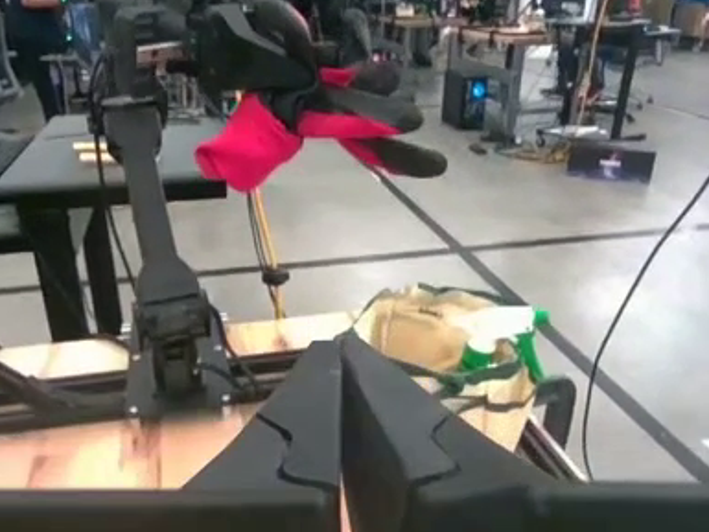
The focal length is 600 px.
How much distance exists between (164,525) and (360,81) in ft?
1.259

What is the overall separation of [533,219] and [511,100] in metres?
1.740

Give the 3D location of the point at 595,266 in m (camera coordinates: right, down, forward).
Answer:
(1.158, -0.001, 3.062)

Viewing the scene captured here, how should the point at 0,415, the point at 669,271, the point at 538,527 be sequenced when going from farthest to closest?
the point at 669,271, the point at 0,415, the point at 538,527

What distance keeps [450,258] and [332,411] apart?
120.80 inches

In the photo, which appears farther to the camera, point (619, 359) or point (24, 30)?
point (24, 30)

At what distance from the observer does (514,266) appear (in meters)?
3.039

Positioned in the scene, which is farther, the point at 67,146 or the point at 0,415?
the point at 67,146

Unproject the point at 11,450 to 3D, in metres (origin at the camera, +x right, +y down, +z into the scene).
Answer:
(-0.378, 0.204, 0.615)

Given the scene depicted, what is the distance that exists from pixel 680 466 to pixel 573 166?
2818 mm

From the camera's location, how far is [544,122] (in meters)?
5.185

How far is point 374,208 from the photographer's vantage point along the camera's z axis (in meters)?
3.721

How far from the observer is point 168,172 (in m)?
1.079

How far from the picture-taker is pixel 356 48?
0.383 meters

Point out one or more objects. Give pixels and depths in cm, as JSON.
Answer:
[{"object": "red-and-black glove", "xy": [313, 122], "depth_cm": 39.8}]

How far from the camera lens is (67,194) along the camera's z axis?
3.285ft

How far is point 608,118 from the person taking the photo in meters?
5.121

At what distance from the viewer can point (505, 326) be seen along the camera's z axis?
0.603 meters
